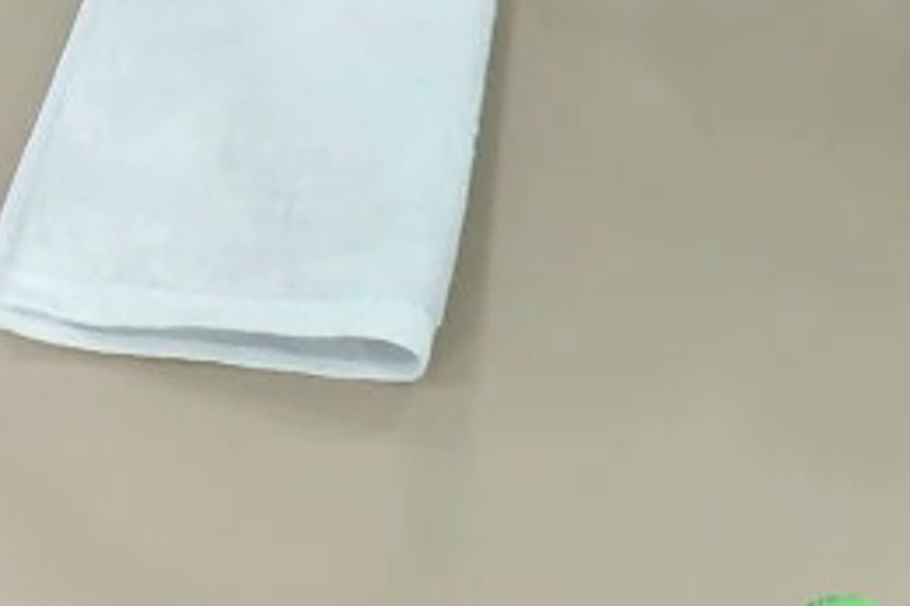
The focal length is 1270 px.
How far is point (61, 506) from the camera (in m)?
0.431
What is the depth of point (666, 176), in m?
0.499
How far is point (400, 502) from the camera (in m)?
0.436
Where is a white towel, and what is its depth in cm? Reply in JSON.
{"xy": [243, 180], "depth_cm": 49.0}
